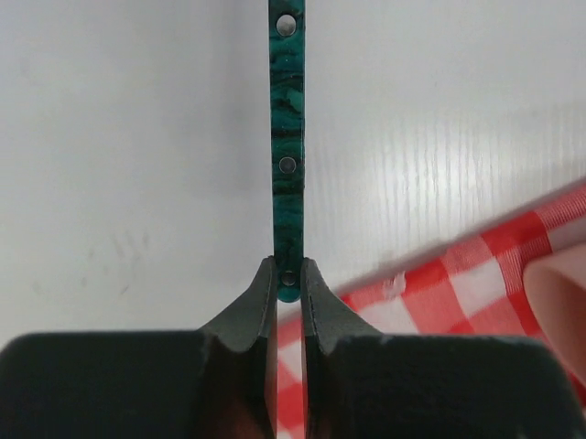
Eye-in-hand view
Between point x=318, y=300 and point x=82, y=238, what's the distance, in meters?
0.185 meters
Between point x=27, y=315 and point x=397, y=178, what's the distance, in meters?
0.257 meters
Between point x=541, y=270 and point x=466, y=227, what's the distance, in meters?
0.042 meters
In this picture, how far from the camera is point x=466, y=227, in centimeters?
18.9 centimeters
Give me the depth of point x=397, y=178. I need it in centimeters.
18.6 centimeters
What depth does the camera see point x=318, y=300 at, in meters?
0.097 meters
